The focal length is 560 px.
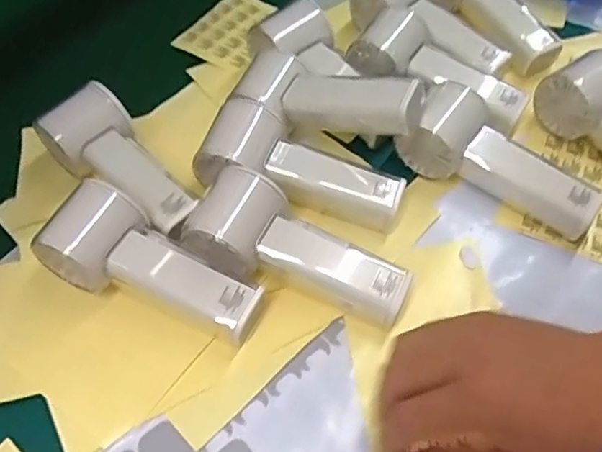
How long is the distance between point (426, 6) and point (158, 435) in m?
0.407

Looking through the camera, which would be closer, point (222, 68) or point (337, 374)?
point (337, 374)

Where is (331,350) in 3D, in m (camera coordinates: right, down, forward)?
(0.020, 0.081, 0.370)

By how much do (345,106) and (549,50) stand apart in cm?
22.5

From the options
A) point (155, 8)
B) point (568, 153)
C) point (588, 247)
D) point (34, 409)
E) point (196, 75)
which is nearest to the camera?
point (34, 409)

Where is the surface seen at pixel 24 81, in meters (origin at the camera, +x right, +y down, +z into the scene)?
(-0.698, -0.365, 1.426)

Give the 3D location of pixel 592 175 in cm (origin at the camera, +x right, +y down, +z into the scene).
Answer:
(23.1, -4.0, 44.8)

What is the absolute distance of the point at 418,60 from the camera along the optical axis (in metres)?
0.475

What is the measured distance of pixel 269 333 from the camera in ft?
1.233

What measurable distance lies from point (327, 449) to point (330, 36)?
32.9 cm

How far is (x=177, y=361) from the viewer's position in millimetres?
368

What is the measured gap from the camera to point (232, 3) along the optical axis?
57.9 cm

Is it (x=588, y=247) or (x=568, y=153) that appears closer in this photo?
(x=588, y=247)

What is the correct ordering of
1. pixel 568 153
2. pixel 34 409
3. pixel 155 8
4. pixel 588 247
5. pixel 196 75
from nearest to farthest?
pixel 34 409 → pixel 588 247 → pixel 568 153 → pixel 196 75 → pixel 155 8

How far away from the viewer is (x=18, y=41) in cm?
135.0

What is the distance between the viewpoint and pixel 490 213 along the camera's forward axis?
428 millimetres

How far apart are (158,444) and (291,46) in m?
0.321

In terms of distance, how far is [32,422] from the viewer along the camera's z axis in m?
0.344

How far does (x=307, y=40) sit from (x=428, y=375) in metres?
0.307

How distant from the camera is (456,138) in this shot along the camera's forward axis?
40.9cm

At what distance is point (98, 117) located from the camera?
42.9cm

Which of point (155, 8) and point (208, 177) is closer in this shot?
point (208, 177)

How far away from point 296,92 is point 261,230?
4.82 inches
